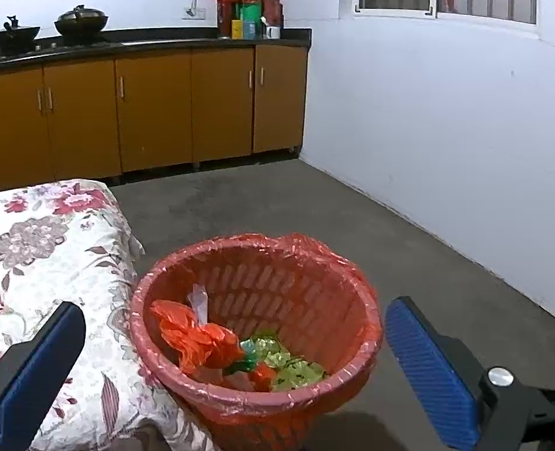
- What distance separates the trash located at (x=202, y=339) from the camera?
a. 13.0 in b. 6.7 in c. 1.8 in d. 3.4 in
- a.
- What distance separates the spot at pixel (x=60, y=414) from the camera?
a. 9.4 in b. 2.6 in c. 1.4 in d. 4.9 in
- a.
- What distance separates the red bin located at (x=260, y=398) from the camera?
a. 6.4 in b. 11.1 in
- b.
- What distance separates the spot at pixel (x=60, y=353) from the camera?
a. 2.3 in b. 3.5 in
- b.
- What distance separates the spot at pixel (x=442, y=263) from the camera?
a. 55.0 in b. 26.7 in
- a.
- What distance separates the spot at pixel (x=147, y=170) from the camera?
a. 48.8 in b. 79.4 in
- b.
